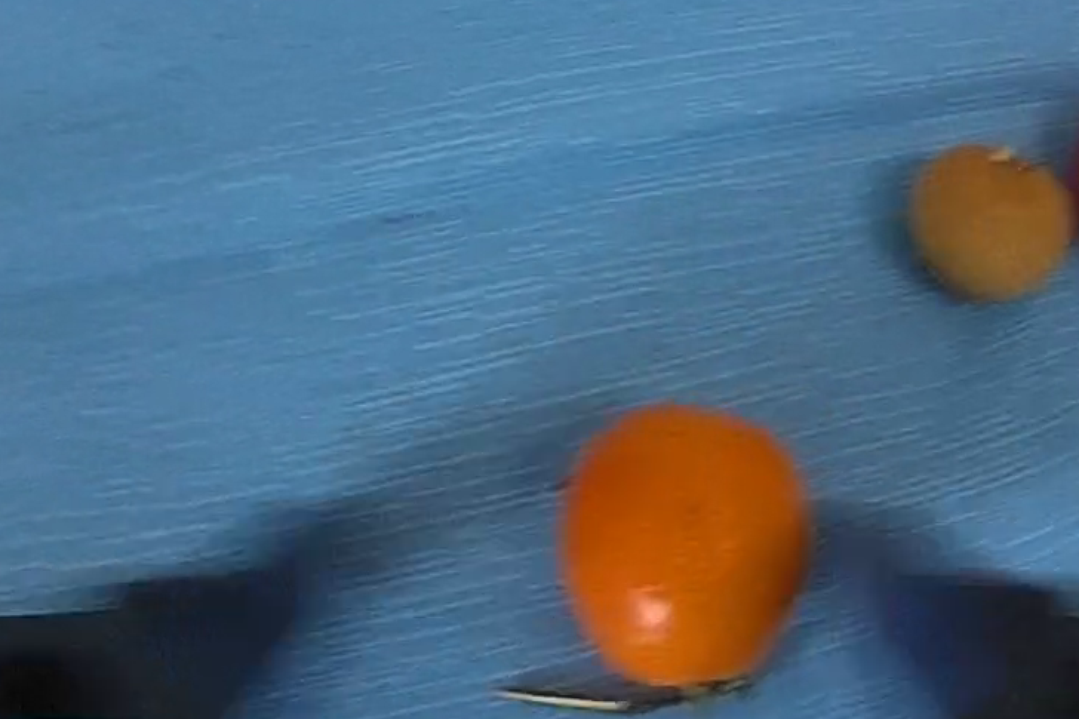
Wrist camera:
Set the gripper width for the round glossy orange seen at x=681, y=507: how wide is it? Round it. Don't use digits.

three centimetres

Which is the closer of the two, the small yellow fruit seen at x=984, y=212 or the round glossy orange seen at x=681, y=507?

the round glossy orange

